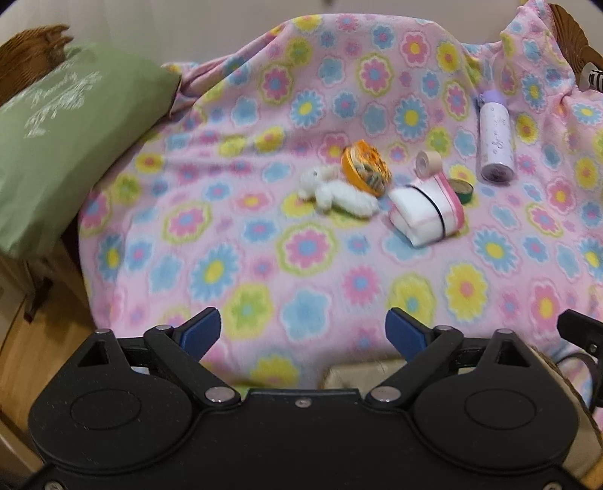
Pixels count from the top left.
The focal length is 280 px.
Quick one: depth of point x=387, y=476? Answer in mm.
36 mm
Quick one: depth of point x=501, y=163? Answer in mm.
353 mm
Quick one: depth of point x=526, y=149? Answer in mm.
390 mm
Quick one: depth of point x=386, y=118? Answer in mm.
442 mm
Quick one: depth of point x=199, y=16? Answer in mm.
402 mm
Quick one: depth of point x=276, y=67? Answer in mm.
423 mm
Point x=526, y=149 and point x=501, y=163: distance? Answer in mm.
131 mm
